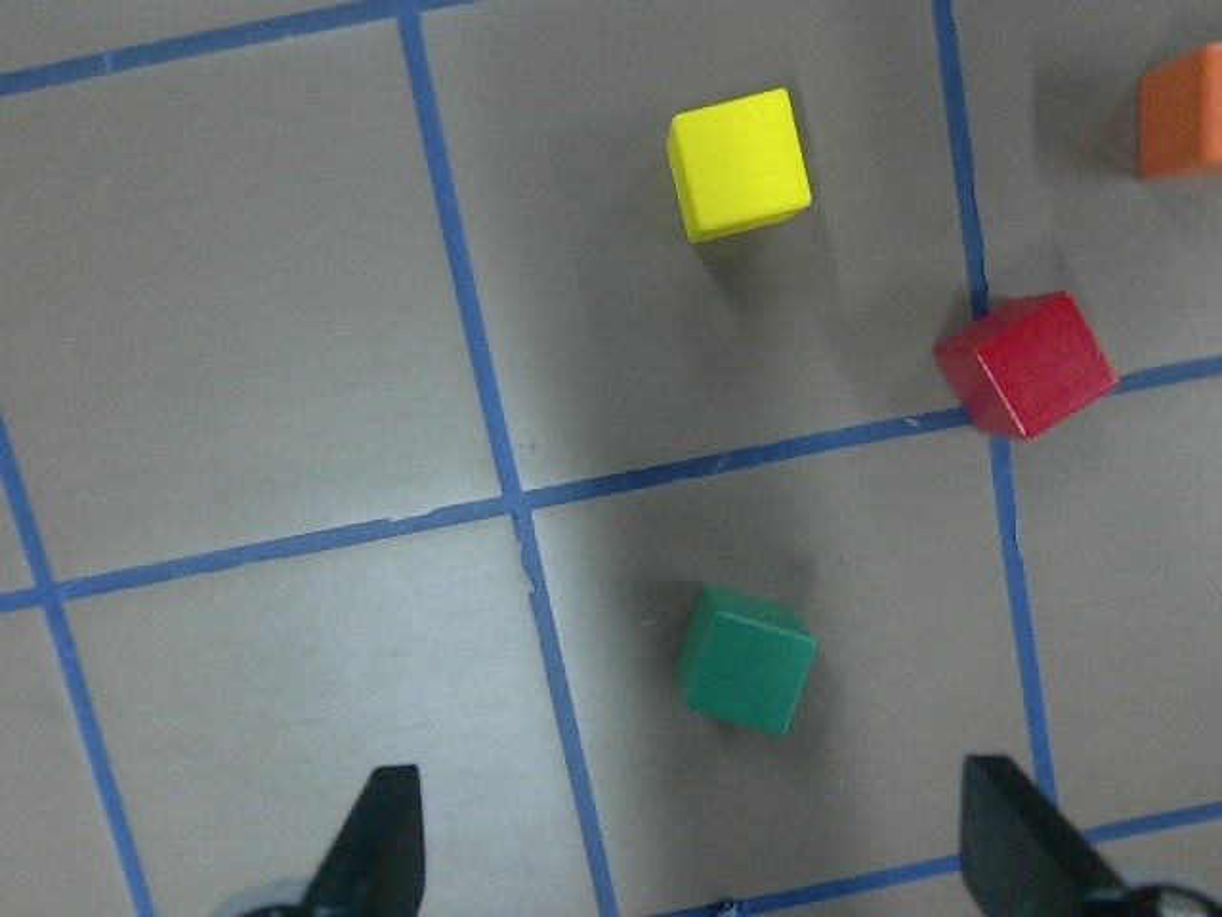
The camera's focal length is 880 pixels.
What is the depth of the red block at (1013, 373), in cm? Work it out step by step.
True size ~ 6.4 cm
Opposite edges: (963, 404), (1089, 328)
Size in pixels = sqrt((1089 - 963)**2 + (404 - 328)**2) = 147 px
Distance from the camera = focal length * true size / size in pixels = 880 * 6.4 / 147 = 38.3 cm
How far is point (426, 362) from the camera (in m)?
0.429
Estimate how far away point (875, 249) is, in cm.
42.5
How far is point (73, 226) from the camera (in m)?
0.416
